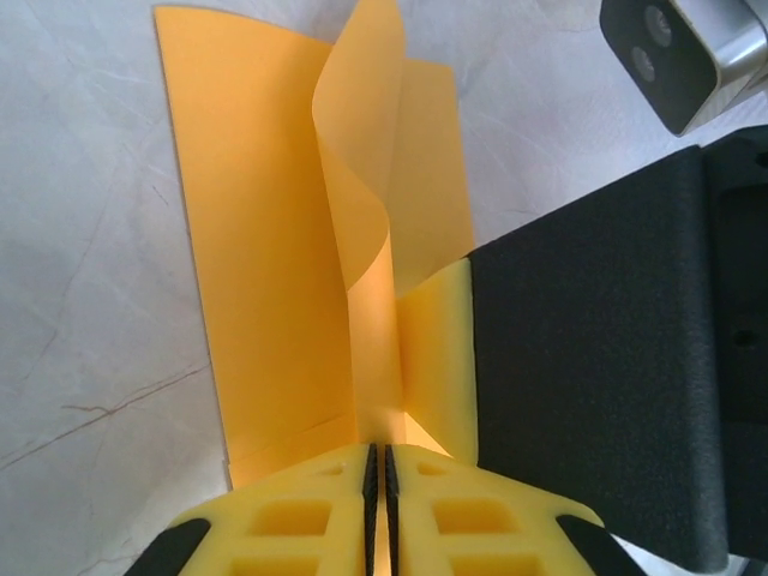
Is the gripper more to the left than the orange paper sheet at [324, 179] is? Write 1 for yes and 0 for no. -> 0
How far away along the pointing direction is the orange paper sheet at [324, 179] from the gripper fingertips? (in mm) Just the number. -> 53
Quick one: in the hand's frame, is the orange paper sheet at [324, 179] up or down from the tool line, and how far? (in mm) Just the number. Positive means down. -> -45
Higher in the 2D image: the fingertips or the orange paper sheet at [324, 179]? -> the orange paper sheet at [324, 179]
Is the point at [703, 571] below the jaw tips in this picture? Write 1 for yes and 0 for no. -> 1
